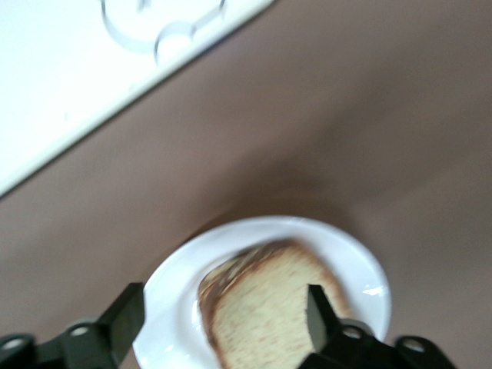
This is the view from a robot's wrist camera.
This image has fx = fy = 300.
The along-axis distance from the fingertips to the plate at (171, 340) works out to 9.6 cm.
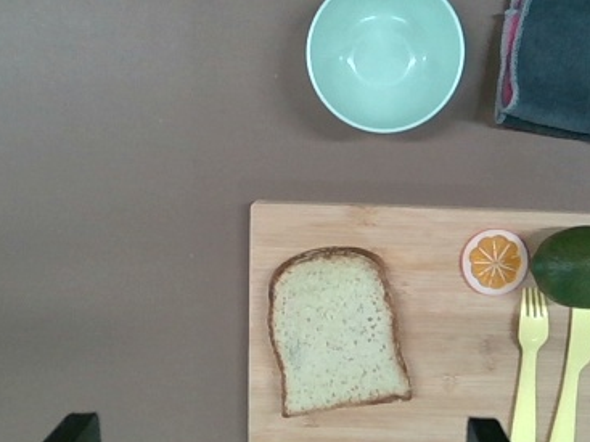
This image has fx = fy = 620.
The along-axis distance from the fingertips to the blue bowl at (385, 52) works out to 36.9 cm.
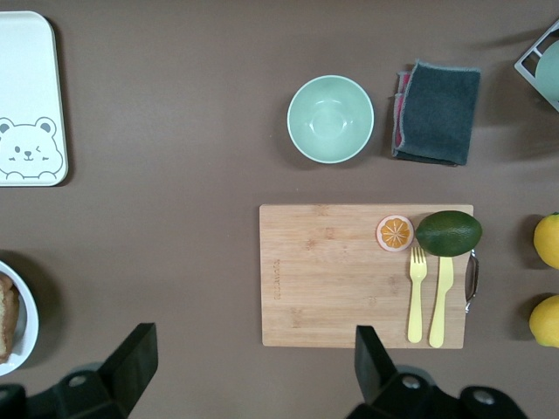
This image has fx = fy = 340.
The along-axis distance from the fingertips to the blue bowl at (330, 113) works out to 36.6 cm.
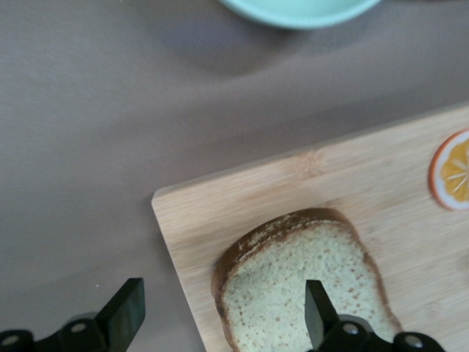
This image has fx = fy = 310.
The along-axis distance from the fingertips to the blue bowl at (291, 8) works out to 0.7 cm.
